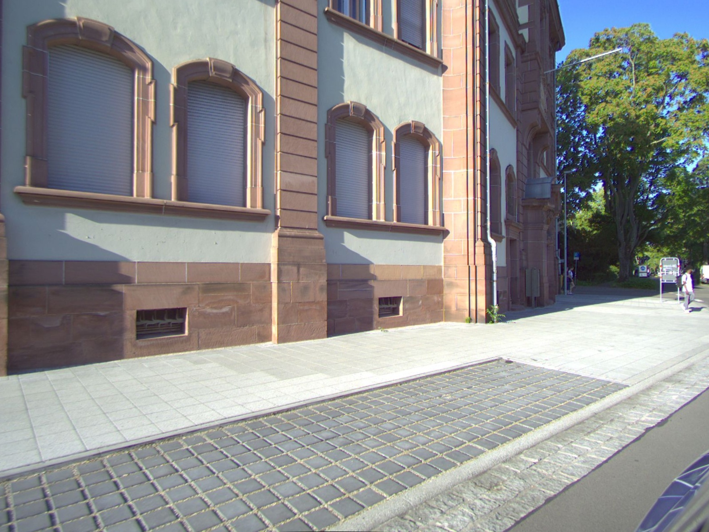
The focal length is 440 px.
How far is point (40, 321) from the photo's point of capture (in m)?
6.02

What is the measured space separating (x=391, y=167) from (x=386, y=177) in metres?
0.30

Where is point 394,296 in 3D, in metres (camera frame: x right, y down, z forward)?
(0.99, 0.74, 11.00)

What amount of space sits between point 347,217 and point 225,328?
11.4 feet

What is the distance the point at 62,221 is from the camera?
6.25m

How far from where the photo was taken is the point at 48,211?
6.12 metres

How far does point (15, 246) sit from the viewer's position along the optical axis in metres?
5.89

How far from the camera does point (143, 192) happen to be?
22.8 feet

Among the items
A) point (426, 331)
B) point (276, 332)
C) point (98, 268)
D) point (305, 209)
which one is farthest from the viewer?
point (426, 331)

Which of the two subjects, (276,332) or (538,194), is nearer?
(276,332)

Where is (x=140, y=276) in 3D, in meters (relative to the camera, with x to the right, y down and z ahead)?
(-3.43, 0.16, 6.90)

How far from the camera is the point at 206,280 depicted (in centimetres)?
759

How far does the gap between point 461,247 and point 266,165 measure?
585 cm

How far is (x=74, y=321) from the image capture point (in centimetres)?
628

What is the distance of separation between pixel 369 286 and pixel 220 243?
144 inches

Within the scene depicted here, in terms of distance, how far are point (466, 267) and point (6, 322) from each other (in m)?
9.74

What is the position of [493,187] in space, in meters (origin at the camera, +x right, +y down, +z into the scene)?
(4.51, -2.44, 14.47)

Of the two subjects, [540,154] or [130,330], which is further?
[540,154]

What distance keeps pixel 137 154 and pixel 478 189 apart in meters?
8.42

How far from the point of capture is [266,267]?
330 inches

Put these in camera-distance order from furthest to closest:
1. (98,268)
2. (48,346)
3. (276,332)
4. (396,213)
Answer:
(396,213)
(276,332)
(98,268)
(48,346)

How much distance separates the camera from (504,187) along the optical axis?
49.0ft

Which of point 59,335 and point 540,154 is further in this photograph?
point 540,154
